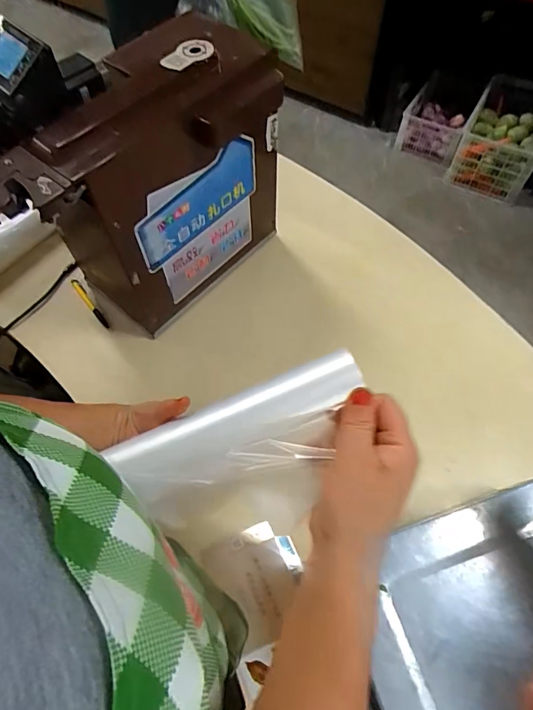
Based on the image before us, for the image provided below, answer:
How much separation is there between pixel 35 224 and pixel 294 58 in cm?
76.5

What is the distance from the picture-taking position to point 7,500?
239 mm

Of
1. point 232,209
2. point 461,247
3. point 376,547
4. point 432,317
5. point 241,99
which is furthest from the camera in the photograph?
point 461,247

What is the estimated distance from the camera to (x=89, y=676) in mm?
189

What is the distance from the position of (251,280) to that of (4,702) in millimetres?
722

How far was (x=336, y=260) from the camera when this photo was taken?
0.871 meters

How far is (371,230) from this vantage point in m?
0.882

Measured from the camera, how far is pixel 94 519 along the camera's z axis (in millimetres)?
250

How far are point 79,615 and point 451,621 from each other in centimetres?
39.1

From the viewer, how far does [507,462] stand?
0.645 metres

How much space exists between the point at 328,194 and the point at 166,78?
0.438 metres

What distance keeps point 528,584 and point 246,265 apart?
2.034ft

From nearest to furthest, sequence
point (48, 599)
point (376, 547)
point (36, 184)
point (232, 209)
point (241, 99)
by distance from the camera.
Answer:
point (48, 599) < point (376, 547) < point (36, 184) < point (241, 99) < point (232, 209)

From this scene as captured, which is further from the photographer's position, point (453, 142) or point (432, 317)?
point (453, 142)

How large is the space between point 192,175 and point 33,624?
53.3cm

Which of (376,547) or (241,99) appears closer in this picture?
(376,547)

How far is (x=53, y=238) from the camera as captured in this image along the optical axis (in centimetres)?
82.4

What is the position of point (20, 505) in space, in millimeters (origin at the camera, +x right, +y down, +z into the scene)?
(-136, 83, 241)

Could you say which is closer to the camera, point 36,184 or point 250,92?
point 36,184

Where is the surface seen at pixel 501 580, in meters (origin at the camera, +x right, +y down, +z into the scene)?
(0.236, 0.228, 0.464)

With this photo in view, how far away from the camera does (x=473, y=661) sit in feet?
1.424

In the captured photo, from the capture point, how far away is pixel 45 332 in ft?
2.547

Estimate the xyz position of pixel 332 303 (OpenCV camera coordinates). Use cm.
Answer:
(12.3, -9.8, 84.6)
